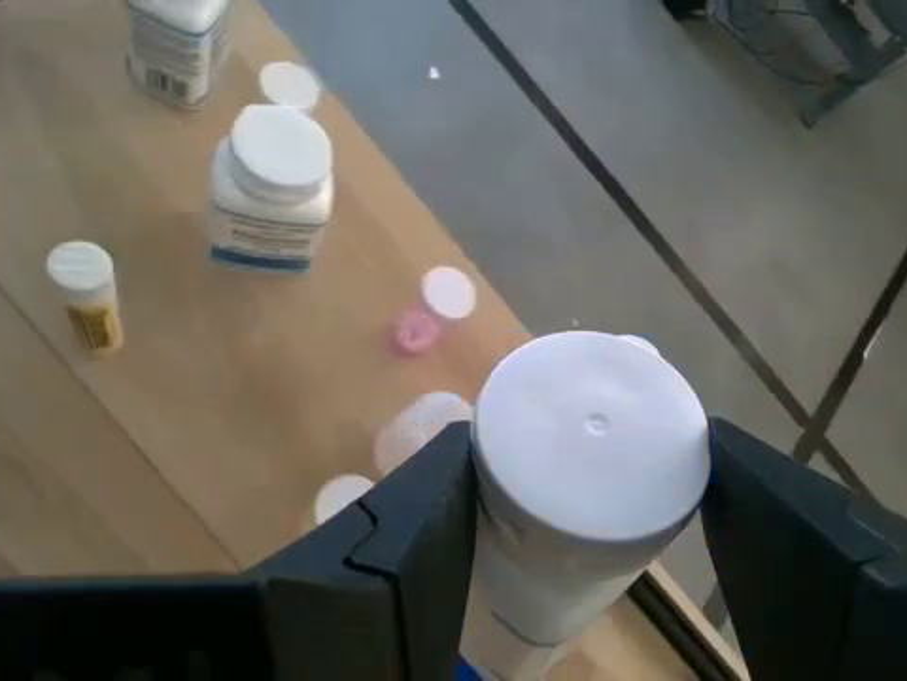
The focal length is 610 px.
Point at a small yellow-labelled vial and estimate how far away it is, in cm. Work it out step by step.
Position in the image: (78, 258)
Opposite edges: (66, 308), (114, 285)
Apparent size = √((114 - 66)² + (308 - 285)²) = 53 px
Actual size ≈ 1.8 cm
Distance = focal length × actual size / apparent size = 610 × 1.8 / 53 = 20.7 cm
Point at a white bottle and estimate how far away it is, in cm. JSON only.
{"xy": [271, 167], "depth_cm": 23.9}
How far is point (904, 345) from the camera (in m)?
2.406
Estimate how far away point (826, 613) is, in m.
0.065
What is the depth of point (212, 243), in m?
0.279
